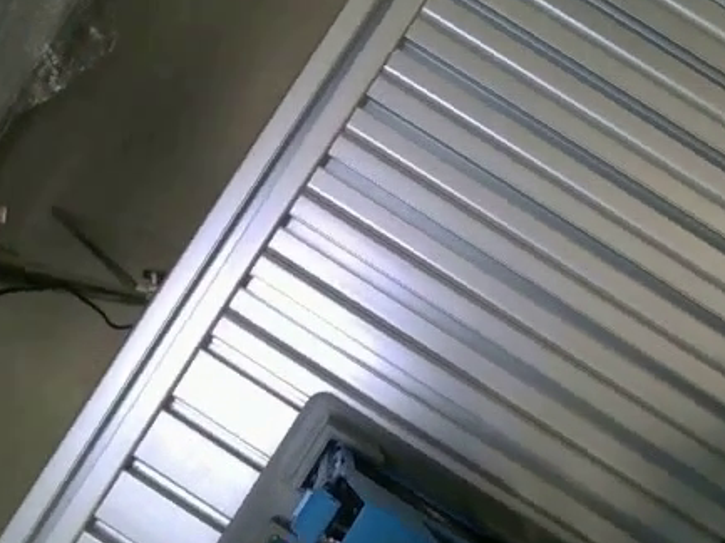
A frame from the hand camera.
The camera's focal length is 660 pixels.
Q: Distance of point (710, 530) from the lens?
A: Roughly 35.0 cm.
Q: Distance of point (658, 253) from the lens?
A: Roughly 36.8 cm.
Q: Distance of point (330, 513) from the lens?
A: Roughly 18.9 cm.
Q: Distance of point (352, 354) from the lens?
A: Roughly 36.0 cm.
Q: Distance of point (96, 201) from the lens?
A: Roughly 123.2 cm.
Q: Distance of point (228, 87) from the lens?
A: Roughly 126.2 cm.
